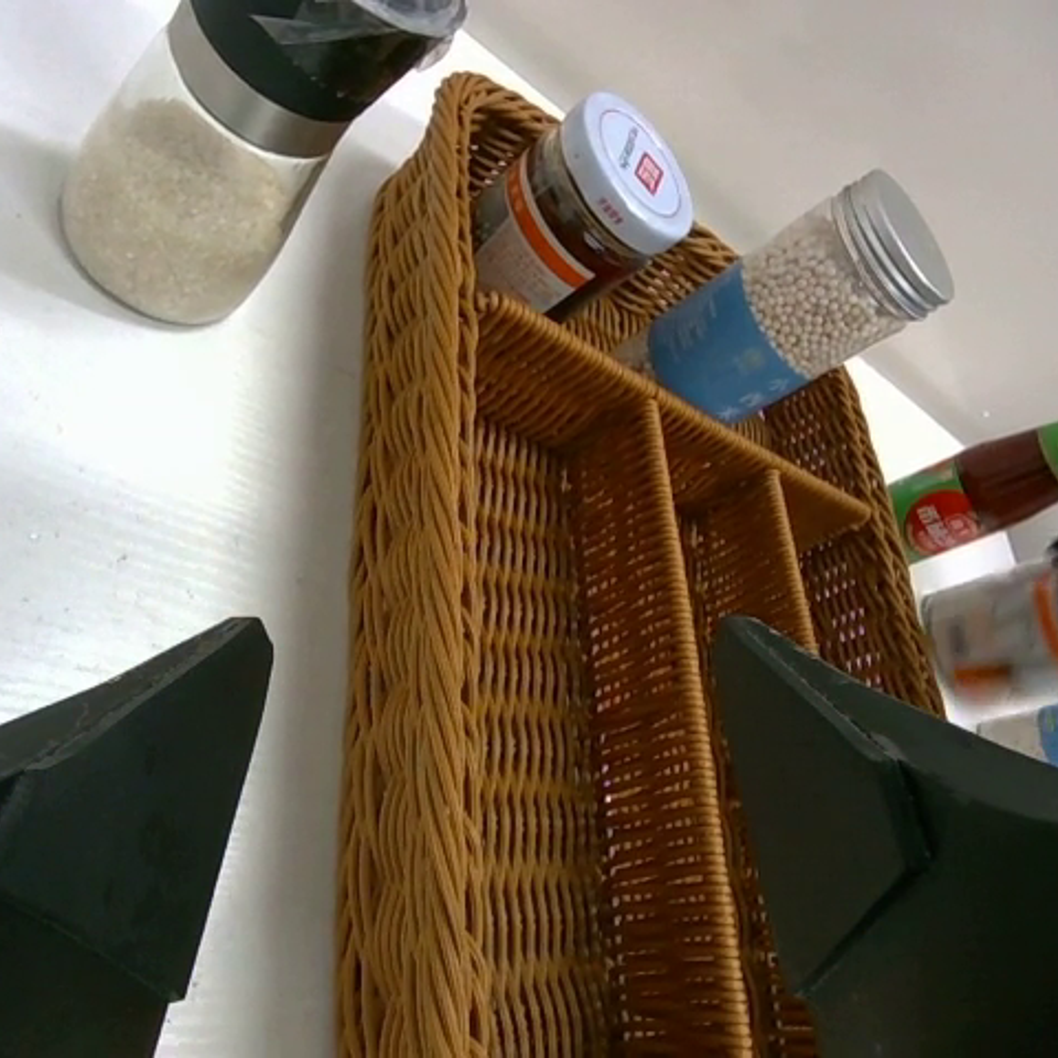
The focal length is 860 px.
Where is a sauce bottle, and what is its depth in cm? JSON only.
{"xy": [999, 483], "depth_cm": 48.3}
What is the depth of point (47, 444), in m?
0.236
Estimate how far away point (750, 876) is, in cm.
34.4
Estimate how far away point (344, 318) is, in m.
0.330
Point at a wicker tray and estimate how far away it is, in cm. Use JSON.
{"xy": [547, 880], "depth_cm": 28.2}
